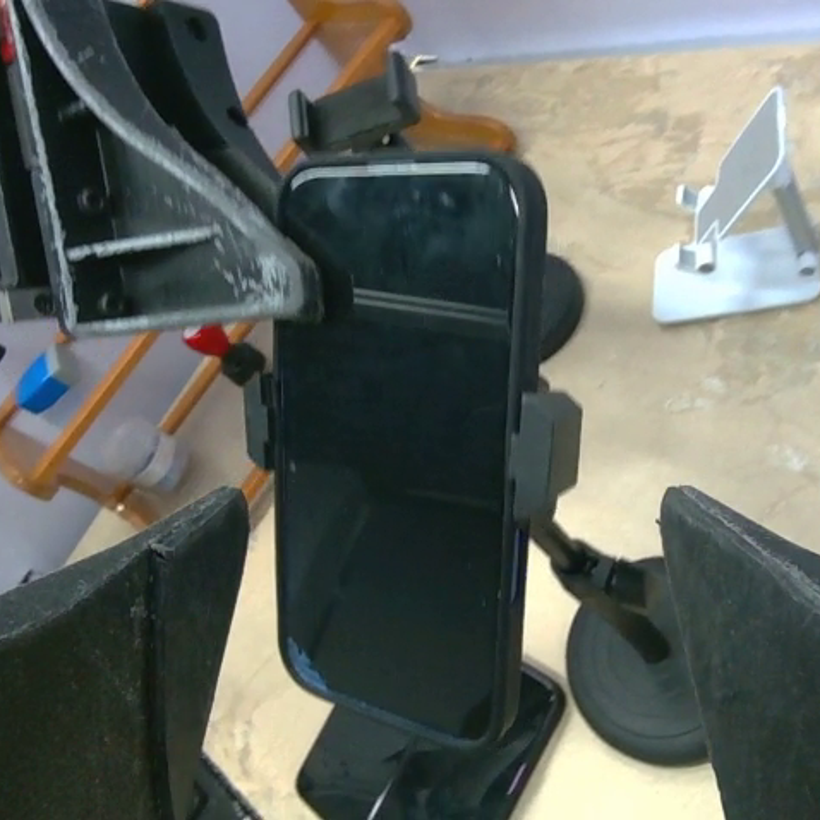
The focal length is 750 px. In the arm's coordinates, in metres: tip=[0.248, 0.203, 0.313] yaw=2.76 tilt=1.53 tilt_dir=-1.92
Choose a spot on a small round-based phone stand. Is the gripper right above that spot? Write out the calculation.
Small round-based phone stand: pixel (637, 702)
Going straight down, the gripper lands at: (776, 765)
Error right in the picture ~ -0.062 m
Error up in the picture ~ 0.037 m
Picture right, in the arm's axes = (cos(yaw), sin(yaw)) = (cos(2.76), sin(2.76)) = (-0.928, 0.372)
Picture up, in the arm's axes = (-sin(yaw), cos(yaw)) = (-0.372, -0.928)
Move = error right * picture right + error up * picture up = -0.062 * (-0.928, 0.372) + 0.037 * (-0.372, -0.928) = (0.044, -0.057) m
Target = tip + move = (0.248, 0.203) + (0.044, -0.057) = (0.292, 0.146) m
Length of the move = sqrt(0.044**2 + (-0.057)**2) = 0.072 m
Lined up (within 0.02 m)? 0.072 >= 0.02, so no
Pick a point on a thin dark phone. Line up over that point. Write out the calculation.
Thin dark phone: pixel (379, 779)
Going straight down, the gripper lands at: (776, 765)
Error right in the picture ~ -0.231 m
Error up in the picture ~ 0.013 m
Picture right, in the arm's axes = (cos(yaw), sin(yaw)) = (cos(2.76), sin(2.76)) = (-0.928, 0.372)
Picture up, in the arm's axes = (-sin(yaw), cos(yaw)) = (-0.372, -0.928)
Move = error right * picture right + error up * picture up = -0.231 * (-0.928, 0.372) + 0.013 * (-0.372, -0.928) = (0.210, -0.098) m
Target = tip + move = (0.248, 0.203) + (0.210, -0.098) = (0.458, 0.105) m
Length of the move = sqrt(0.210**2 + (-0.098)**2) = 0.232 m
Lined up before the move (within 0.02 m)? 0.232 >= 0.02, so no
